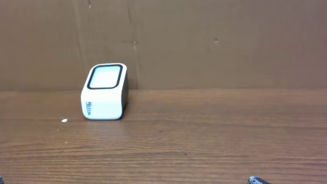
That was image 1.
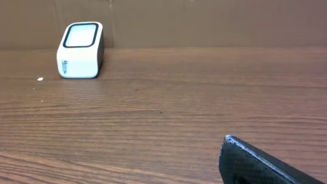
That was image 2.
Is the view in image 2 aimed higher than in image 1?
No.
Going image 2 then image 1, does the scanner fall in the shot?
Yes.
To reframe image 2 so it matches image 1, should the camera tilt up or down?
Up.
